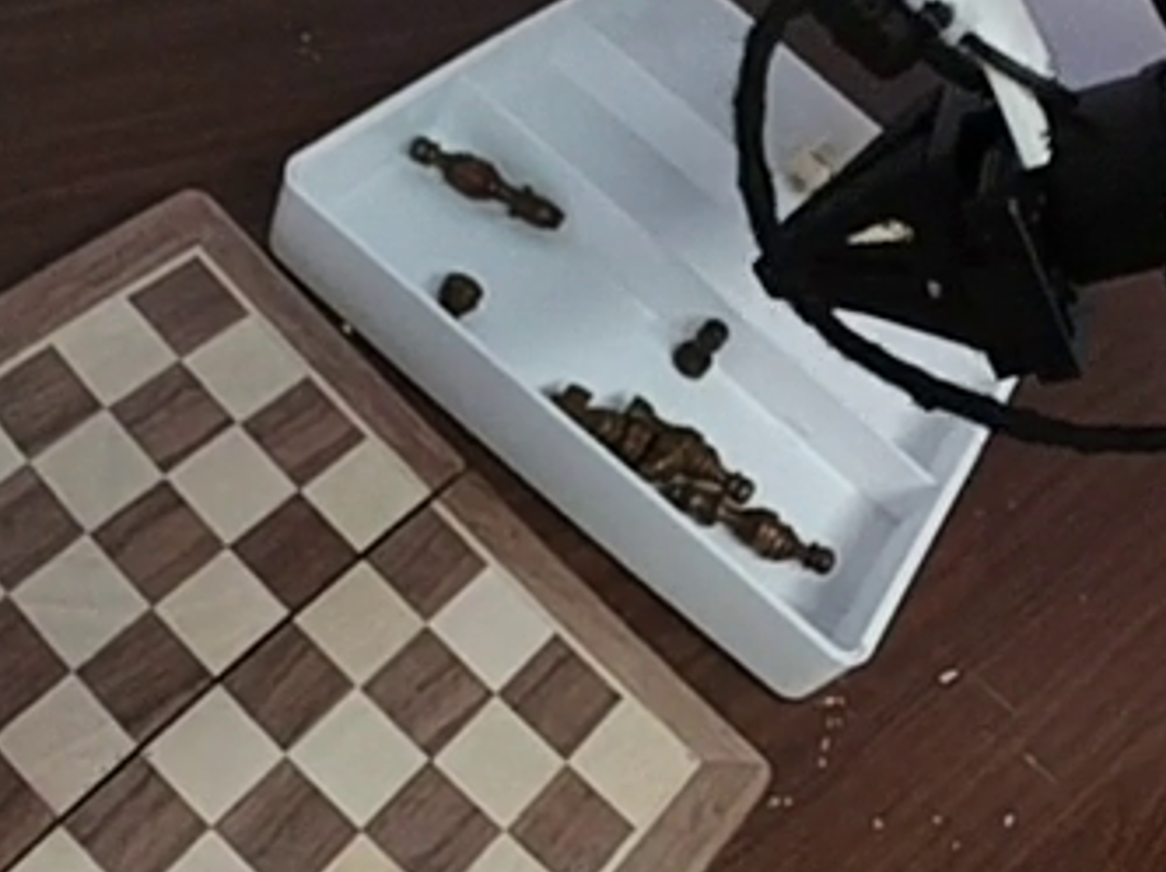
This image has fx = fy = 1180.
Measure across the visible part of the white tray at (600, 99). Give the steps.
Actual size ≈ 27.1 cm
Edges: (438, 72), (940, 518)
Apparent size = √((940 − 438)² + (518 − 72)²) = 672 px
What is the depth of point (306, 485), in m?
0.350
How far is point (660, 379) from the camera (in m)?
0.472
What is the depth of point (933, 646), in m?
0.480
